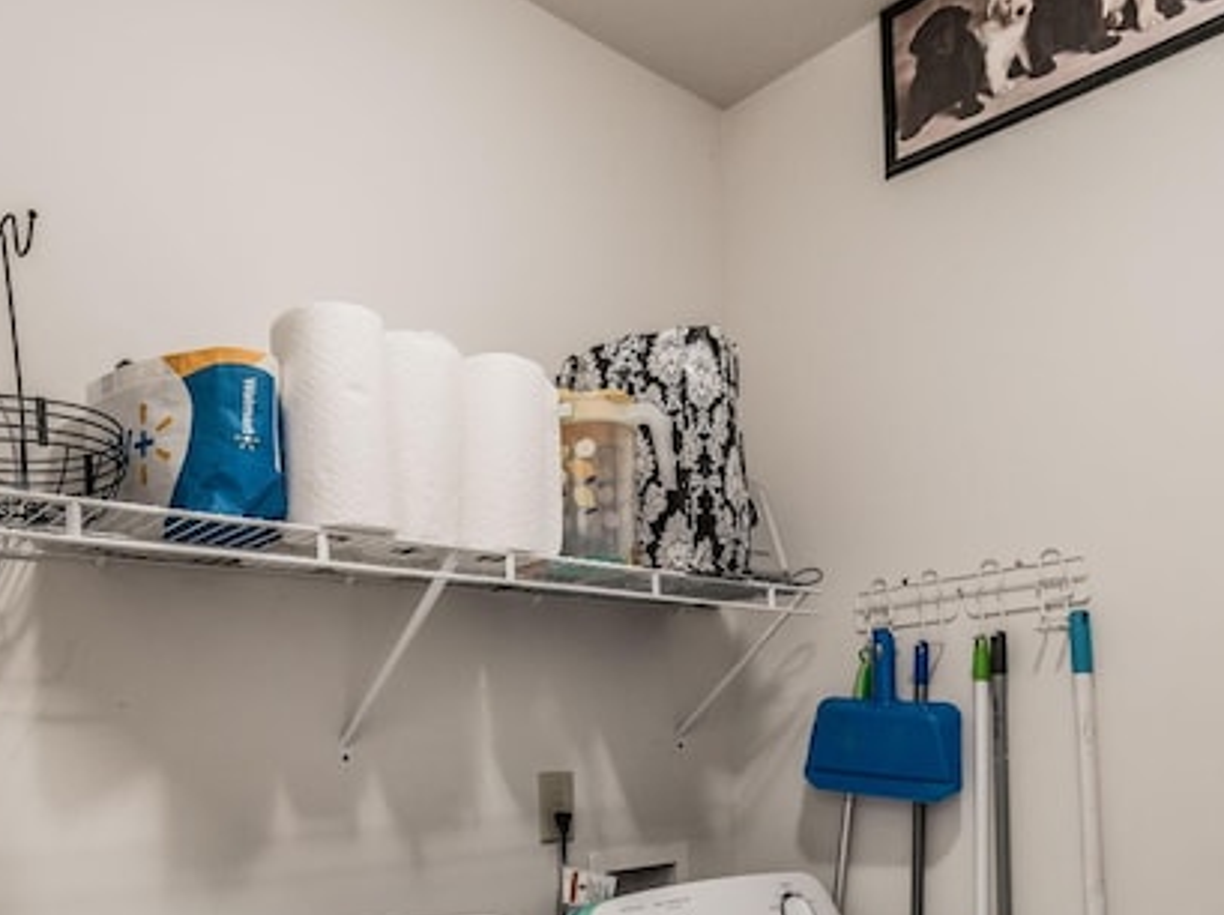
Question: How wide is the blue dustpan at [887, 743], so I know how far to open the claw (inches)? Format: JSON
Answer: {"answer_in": 10.6}

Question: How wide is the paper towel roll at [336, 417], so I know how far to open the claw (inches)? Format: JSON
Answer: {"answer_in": 4.8}

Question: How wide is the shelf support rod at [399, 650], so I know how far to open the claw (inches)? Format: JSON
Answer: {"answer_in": 0.7}

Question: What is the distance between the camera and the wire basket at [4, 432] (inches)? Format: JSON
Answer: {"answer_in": 60.9}

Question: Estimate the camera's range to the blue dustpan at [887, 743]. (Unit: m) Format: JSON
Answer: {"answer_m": 2.038}

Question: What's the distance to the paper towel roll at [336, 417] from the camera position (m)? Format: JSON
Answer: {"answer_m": 1.454}

